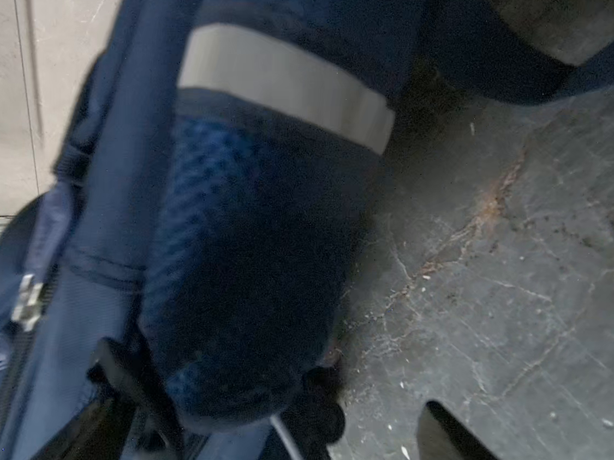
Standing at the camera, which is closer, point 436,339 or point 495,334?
point 495,334

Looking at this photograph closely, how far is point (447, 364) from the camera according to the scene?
213 millimetres

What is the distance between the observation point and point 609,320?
0.512ft

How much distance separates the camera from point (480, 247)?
0.194m

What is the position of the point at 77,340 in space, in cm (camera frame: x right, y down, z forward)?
(-7.7, 3.4, 11.7)

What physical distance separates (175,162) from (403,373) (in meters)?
0.201

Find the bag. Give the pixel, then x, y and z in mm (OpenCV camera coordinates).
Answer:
(276, 49), at (-7, -39, 82)

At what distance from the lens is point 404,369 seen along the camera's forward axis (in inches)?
9.37

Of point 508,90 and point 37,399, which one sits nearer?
point 37,399

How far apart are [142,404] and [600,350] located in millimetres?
169

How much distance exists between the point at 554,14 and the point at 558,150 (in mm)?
53

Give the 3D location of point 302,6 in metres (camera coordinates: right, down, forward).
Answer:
(-0.001, -0.048, 0.081)

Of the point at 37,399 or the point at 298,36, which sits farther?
the point at 37,399

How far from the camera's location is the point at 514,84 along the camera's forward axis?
6.24 inches

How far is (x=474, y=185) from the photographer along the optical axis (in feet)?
0.637

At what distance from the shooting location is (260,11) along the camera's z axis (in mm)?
80

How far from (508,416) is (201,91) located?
19.5cm

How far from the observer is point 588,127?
0.511ft
